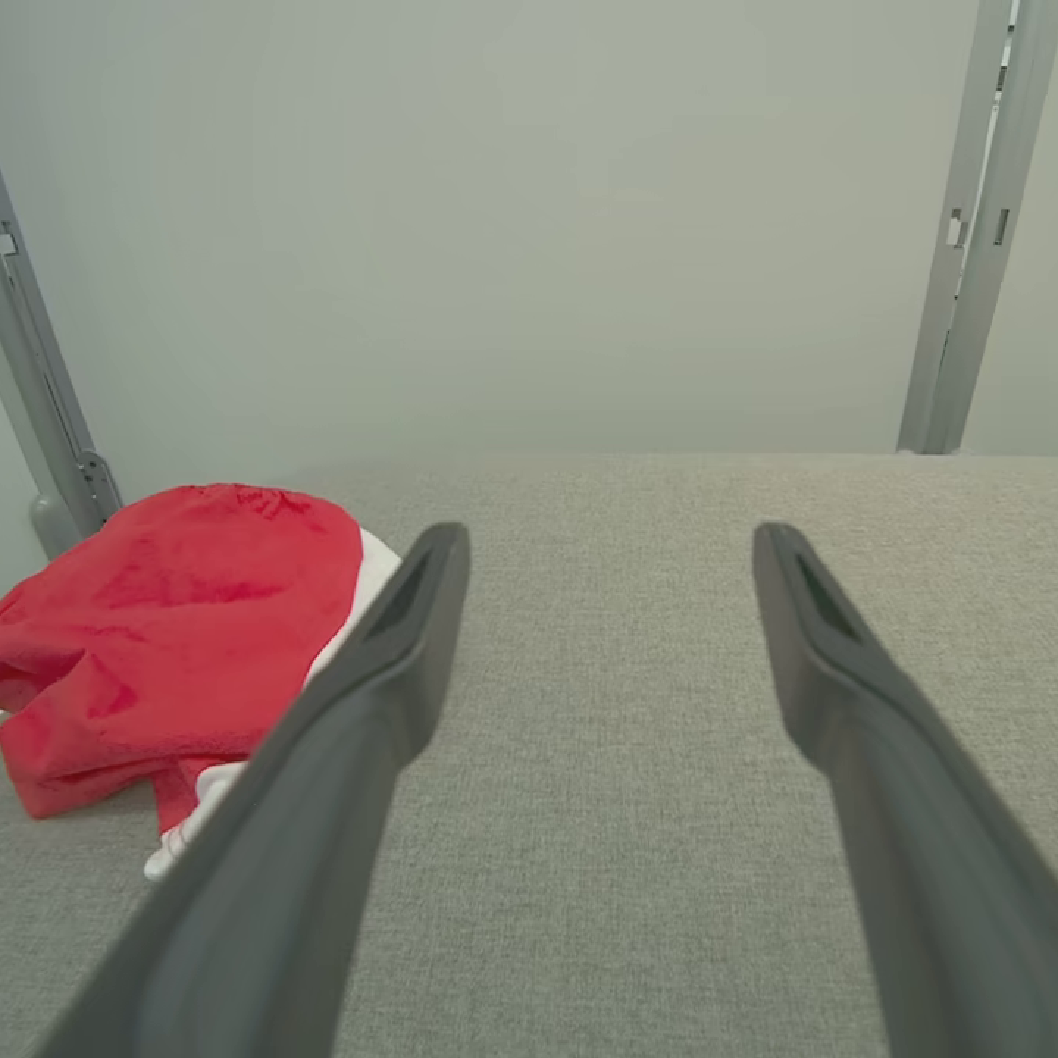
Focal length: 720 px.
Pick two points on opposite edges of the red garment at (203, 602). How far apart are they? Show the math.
True span ≈ 19.1 cm
Edge pixels: (14, 783), (315, 497)
Apparent span = √((315 − 14)² + (783 − 497)²) = 415 px
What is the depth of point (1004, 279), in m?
0.719
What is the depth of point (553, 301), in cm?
75.0
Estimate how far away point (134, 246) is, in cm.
74.0
